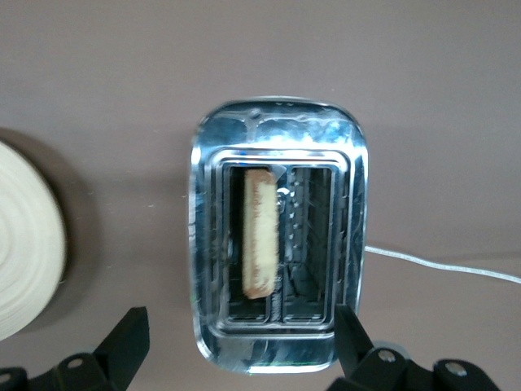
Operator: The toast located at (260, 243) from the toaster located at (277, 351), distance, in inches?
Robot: approx. 4.7 in
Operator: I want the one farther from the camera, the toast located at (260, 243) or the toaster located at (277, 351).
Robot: the toaster
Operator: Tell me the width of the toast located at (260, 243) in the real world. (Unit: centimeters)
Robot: approx. 2.9 cm
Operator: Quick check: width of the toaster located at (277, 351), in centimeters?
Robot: approx. 15.5 cm
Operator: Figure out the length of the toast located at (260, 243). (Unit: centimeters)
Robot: approx. 10.0 cm
